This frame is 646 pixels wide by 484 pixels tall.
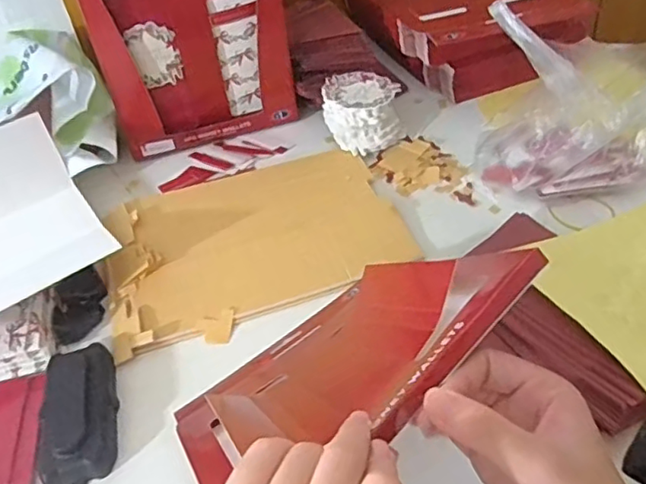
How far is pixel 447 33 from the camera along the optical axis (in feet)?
2.105

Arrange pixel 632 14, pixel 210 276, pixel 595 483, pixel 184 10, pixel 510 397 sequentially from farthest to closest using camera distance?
pixel 632 14, pixel 184 10, pixel 210 276, pixel 510 397, pixel 595 483

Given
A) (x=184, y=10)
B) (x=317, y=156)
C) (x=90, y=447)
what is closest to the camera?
(x=90, y=447)

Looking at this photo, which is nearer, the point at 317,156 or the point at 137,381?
the point at 137,381

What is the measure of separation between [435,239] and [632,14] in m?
0.817

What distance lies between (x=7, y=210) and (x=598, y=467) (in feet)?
1.890

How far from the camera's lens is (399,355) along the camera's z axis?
12.67 inches

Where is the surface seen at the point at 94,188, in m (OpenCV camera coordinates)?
(-0.254, -0.061, 0.665)

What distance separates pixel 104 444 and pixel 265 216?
247mm

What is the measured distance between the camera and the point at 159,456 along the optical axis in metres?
0.437

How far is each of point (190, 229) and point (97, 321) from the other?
4.63 inches

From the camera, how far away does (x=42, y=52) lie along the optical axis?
64.5 cm

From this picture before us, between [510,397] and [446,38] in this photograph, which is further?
[446,38]

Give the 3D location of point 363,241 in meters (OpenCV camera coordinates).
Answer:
(0.038, -0.002, 0.553)

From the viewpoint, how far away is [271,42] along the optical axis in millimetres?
640

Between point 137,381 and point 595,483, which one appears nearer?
point 595,483

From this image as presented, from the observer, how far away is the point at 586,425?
262mm

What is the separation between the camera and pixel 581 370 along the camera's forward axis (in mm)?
420

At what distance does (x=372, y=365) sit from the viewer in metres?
0.336

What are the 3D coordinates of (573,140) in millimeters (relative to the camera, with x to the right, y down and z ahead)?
(220, -90, 512)

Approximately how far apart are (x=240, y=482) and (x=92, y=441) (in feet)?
0.809

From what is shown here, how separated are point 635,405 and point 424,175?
30.5 centimetres

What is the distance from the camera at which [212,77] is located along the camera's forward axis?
66.2 centimetres
